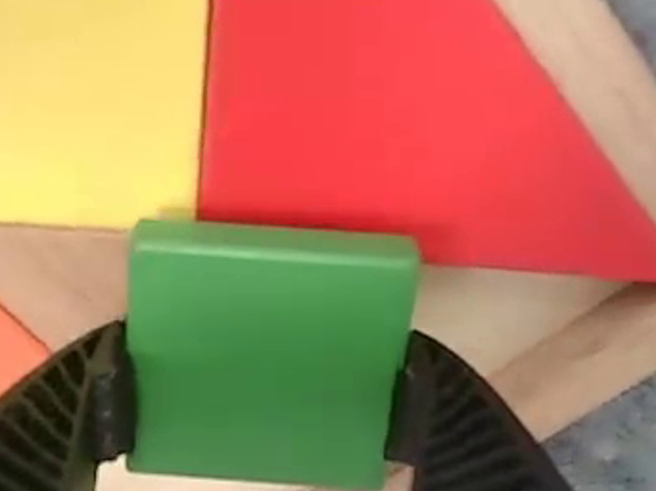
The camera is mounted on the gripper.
Q: If someone named the wrong side of the yellow wooden triangle located at (22,29) for the red wooden triangle located at (365,48) from the camera's view, which side would a correction say: left or right?
A: Right
Q: Which would survive longer if the image were gradually cropped from the right: the red wooden triangle located at (365,48) or the yellow wooden triangle located at (22,29)?
A: The yellow wooden triangle
Q: A scan reads the image's pixels row by row starting from the top. Which does it reach first, the yellow wooden triangle located at (22,29) or the green square wooden block located at (269,346)?
A: The yellow wooden triangle
